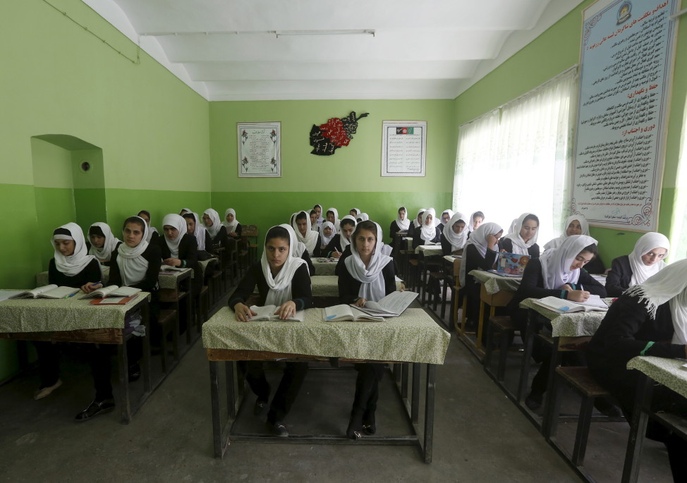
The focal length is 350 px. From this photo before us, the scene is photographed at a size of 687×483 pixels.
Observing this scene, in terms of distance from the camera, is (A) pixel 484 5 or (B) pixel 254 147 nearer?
(A) pixel 484 5

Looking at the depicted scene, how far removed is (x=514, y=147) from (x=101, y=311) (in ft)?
16.6

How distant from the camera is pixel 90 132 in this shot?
3.89 m

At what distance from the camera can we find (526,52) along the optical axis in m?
4.67

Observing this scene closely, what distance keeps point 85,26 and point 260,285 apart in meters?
3.70

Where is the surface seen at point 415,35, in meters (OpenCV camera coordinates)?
(1.10, -3.15, 5.41)

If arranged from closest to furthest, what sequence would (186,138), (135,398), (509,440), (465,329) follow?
(509,440) → (135,398) → (465,329) → (186,138)

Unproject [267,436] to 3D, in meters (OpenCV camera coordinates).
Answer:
(-0.44, 1.12, 2.03)

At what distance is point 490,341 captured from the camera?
9.62 feet

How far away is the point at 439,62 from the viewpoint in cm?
648

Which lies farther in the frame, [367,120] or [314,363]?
[367,120]

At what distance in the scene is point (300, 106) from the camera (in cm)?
773

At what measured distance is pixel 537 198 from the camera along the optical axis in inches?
172

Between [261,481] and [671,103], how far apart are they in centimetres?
380

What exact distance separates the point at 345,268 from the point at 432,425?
42.0 inches

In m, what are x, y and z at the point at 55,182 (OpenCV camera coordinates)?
(-3.12, -0.64, 3.84)

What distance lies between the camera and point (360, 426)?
2.04 m

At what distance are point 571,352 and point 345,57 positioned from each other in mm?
5020

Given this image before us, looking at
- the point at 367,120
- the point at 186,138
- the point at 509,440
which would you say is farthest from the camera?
the point at 367,120

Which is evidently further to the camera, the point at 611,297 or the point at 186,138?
the point at 186,138

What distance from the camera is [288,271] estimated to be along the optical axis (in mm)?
2145

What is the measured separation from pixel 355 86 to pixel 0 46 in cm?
590

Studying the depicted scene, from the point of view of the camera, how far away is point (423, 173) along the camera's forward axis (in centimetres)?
789
